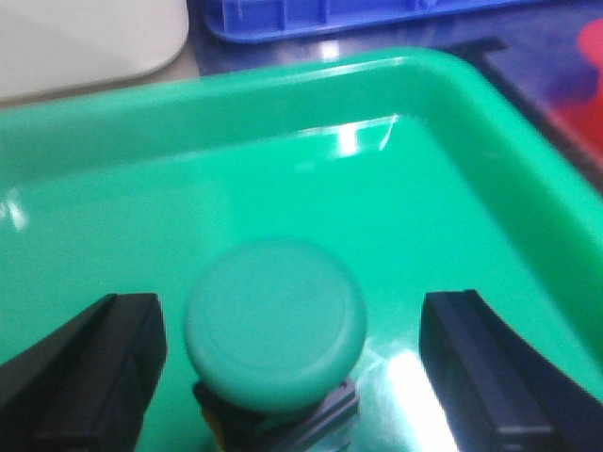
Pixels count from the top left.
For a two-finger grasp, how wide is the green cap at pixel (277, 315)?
37 millimetres
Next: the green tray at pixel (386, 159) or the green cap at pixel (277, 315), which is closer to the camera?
the green cap
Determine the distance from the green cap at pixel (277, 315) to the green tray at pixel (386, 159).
157 millimetres
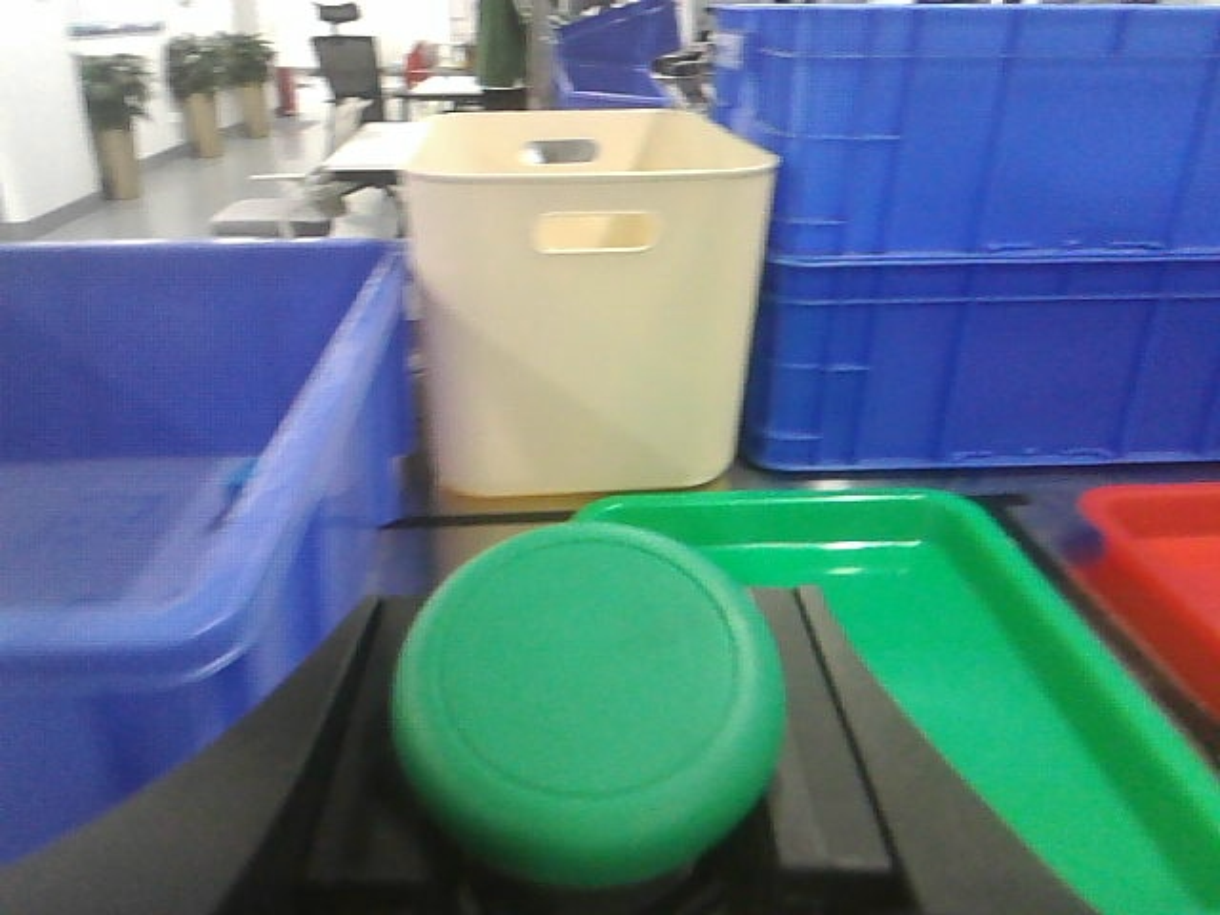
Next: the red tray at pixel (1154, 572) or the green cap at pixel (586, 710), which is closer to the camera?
the green cap
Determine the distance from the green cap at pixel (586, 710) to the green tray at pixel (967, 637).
493 millimetres
